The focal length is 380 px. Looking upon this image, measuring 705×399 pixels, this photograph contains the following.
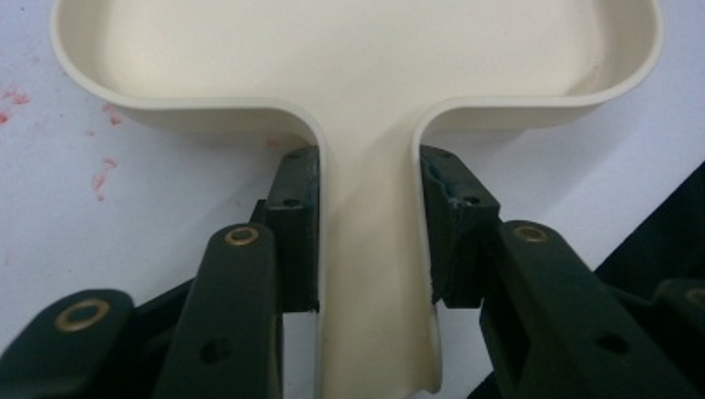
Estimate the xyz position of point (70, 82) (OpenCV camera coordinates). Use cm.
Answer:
(-10.2, -4.3, 13.5)

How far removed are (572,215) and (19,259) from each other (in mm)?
193

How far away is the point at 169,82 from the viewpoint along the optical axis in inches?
4.12

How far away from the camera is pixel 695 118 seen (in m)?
0.139

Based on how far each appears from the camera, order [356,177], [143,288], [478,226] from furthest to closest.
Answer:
[143,288] > [356,177] > [478,226]

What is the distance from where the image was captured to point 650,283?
0.133 meters

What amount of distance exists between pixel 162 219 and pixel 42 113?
59 mm

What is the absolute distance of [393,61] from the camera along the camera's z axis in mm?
108

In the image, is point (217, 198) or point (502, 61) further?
point (217, 198)

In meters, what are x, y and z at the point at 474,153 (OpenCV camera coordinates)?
(0.043, -0.016, 0.134)

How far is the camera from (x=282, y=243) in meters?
0.071

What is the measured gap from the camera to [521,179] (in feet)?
0.442

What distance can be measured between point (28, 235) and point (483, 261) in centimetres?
14.8

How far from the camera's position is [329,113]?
0.347ft

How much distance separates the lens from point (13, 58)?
0.135 m

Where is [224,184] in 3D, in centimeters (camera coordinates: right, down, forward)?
(-4.5, -0.5, 13.1)

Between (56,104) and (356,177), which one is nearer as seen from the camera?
(356,177)

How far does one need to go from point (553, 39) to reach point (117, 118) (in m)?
0.146

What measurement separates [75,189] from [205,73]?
2.71 inches

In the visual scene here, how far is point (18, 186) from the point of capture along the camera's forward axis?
0.130m

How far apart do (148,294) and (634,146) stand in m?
0.180

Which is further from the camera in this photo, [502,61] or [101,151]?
[101,151]

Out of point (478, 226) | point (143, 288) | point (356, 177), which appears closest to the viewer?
point (478, 226)
